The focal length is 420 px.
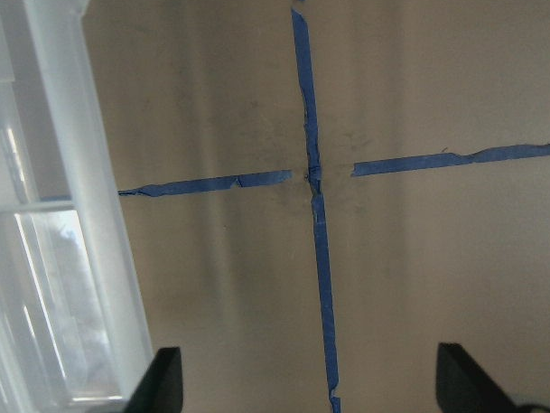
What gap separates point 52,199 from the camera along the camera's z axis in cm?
32.1

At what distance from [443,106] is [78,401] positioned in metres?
0.39

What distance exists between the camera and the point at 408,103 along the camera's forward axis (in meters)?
0.29

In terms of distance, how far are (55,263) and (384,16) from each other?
309 millimetres

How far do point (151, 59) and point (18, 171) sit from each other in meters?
0.13

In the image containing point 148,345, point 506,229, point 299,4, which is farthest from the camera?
point 148,345

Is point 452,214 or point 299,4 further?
point 452,214

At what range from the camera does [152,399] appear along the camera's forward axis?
113mm

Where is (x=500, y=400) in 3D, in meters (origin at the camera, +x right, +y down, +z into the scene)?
(0.060, 0.052, 0.111)

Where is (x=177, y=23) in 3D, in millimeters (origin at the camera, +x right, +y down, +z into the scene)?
(-67, -125, 283)

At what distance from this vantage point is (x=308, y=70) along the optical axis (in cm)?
29.0

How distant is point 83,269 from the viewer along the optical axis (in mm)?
338

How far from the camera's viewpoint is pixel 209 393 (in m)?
0.38

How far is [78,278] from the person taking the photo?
13.40 inches

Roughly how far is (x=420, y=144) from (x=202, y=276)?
198 mm

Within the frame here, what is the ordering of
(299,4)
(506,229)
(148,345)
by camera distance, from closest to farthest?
(299,4)
(506,229)
(148,345)

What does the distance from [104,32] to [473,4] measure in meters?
0.25

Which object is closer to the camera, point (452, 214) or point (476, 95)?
point (476, 95)

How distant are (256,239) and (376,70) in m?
0.15

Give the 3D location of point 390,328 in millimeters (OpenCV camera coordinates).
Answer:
(97, 102, 351)

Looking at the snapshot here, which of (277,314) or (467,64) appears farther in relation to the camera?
(277,314)

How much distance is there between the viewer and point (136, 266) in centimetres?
34.0

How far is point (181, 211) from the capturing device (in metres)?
0.32
